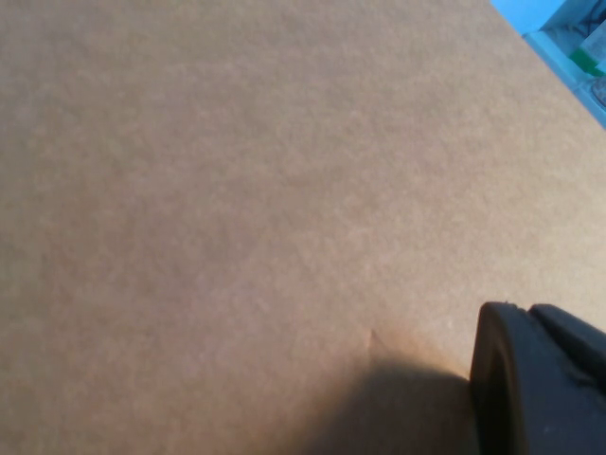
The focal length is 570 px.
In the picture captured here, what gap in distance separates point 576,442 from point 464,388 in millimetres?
44

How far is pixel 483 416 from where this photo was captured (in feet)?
0.351

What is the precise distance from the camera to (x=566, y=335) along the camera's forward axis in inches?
3.88

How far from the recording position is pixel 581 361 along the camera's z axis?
9.5 cm

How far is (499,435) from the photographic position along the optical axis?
0.096 metres

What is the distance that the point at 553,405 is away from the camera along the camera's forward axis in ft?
0.271

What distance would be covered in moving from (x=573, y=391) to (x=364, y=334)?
3.9 cm

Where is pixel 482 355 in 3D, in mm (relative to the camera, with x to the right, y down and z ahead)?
(33, 23, 107)

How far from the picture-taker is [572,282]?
0.151m

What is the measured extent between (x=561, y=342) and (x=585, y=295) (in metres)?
0.059

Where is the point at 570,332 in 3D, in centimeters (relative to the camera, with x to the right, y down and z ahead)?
(4.5, 1.7, 9.9)

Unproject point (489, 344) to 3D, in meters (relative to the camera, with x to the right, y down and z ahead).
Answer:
(0.033, 0.020, 0.105)

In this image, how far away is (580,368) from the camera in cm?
9.3

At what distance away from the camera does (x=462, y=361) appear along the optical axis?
121mm

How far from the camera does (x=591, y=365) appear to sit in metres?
0.093
